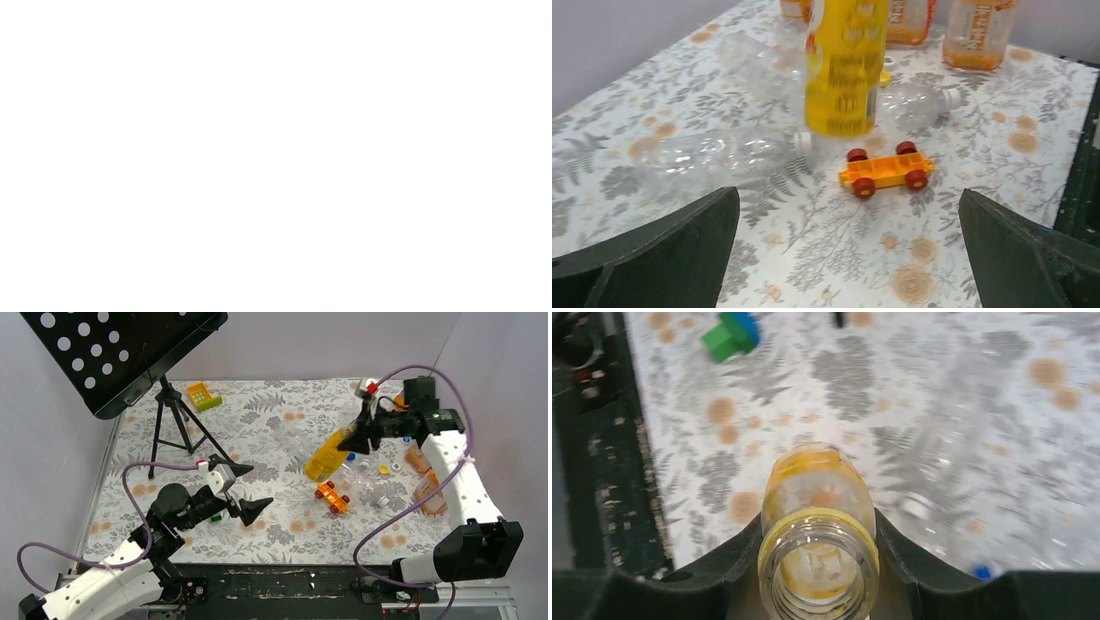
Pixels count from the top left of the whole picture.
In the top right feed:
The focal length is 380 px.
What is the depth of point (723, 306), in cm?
38.0
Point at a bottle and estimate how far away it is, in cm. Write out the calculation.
Location: (841, 33)
Edge pixels: (809, 21), (885, 32)
Size in the image = √((885 - 809)² + (32 - 21)²) = 77 px
Real size ≈ 6.3 cm
Depth = focal length · real size / size in the image = 380 · 6.3 / 77 = 31.1 cm
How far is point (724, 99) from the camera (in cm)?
59.9
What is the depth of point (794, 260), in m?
0.411
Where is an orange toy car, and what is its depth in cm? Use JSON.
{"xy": [885, 169], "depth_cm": 47.6}
